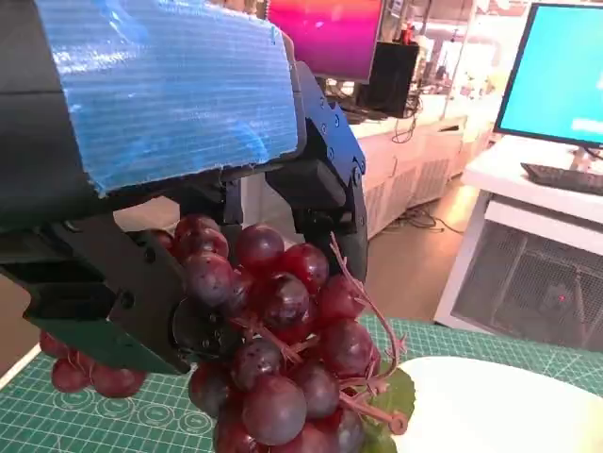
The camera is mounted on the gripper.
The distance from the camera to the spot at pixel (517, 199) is 110.3 cm.
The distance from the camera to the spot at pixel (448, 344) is 42.7 cm.
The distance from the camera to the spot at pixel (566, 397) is 30.2 cm.
